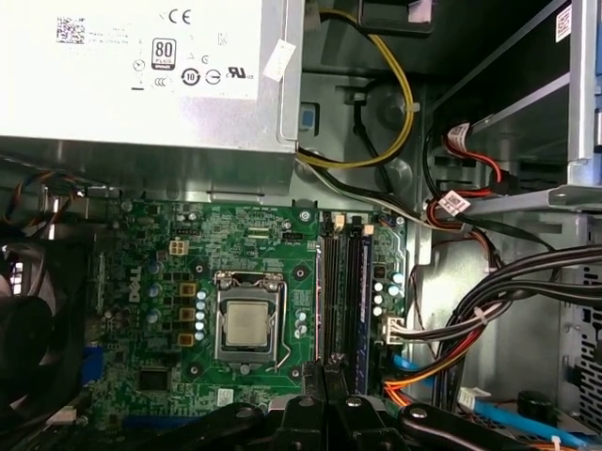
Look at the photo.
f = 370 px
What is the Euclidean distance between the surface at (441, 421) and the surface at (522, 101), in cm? 15.9 centimeters
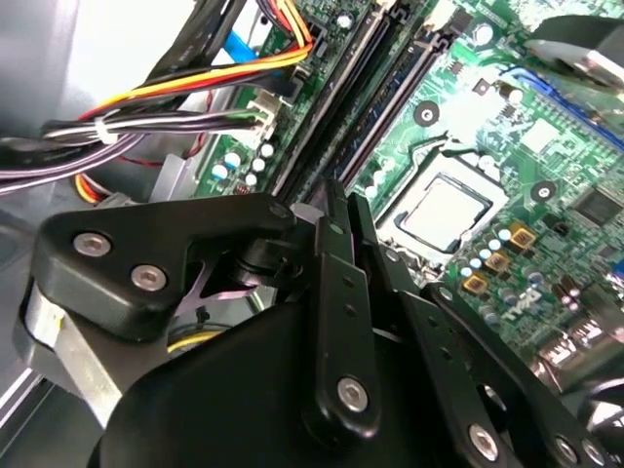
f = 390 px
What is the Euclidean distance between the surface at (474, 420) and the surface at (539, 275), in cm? 18.3 centimeters
